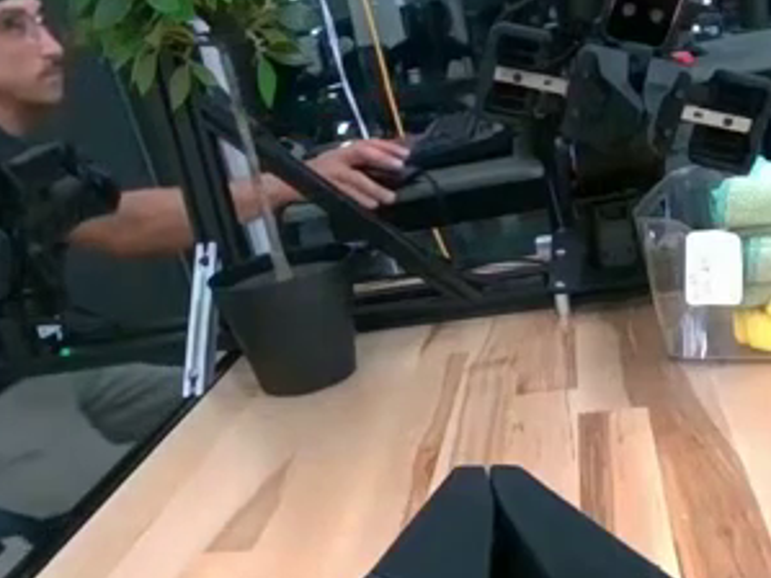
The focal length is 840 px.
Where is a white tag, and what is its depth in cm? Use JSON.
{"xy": [712, 243], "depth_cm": 54.7}
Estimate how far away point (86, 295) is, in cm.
92.6
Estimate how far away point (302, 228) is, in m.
0.787
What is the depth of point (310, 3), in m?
0.668
